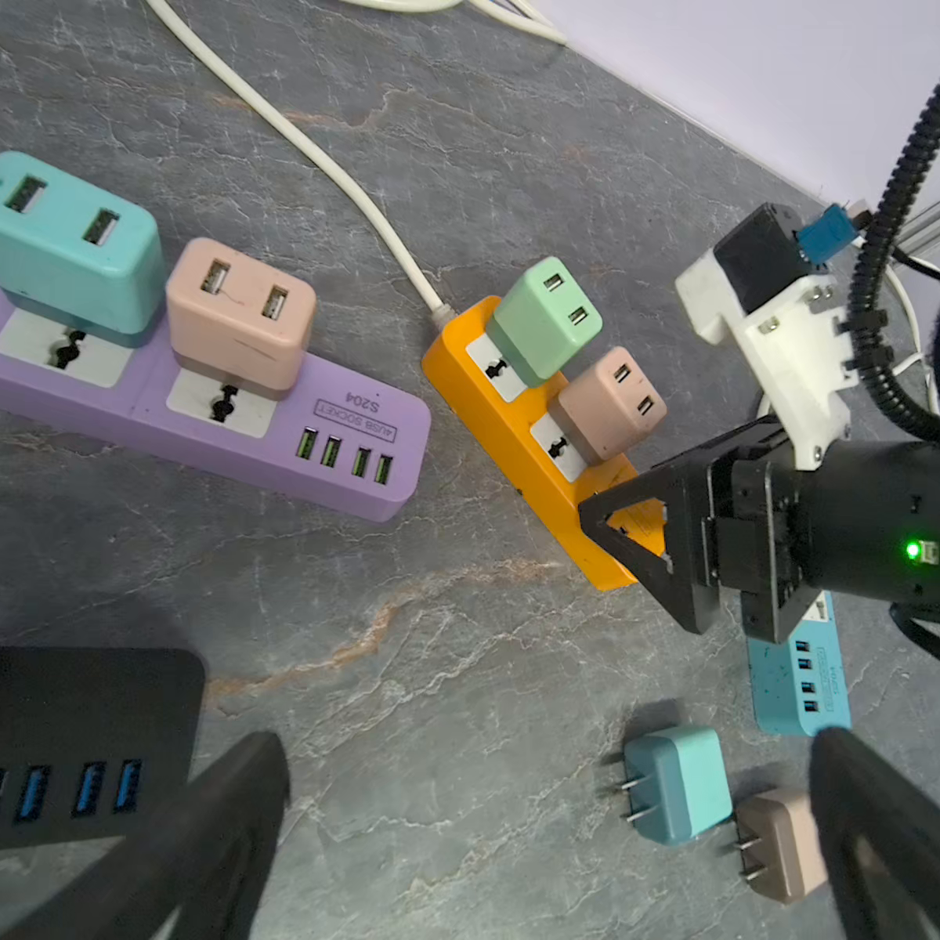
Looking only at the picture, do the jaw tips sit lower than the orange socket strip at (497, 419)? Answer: Yes.
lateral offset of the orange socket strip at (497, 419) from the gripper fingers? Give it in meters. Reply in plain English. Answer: The lateral move that lines the hand up with the orange socket strip at (497, 419) is 0.016 m left.
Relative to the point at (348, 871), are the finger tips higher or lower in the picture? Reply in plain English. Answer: In the picture, the finger tips appear higher than the point at (348, 871).
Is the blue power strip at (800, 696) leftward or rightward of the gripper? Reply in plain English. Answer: In the photo, the blue power strip at (800, 696) is found to the right of the gripper.
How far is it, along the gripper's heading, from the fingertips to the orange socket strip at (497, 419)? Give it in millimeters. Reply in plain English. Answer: In the pointing direction, the distance still to close between the jaws and the orange socket strip at (497, 419) is 187 mm.
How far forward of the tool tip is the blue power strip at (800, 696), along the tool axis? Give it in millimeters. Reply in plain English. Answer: The gripper's remaining advance to be level with the blue power strip at (800, 696) is 154 mm.
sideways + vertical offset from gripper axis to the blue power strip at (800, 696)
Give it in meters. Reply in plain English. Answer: The in-plane displacement from the gripper axis to the blue power strip at (800, 696) amounts to 0.156 m right and 0.163 m down.
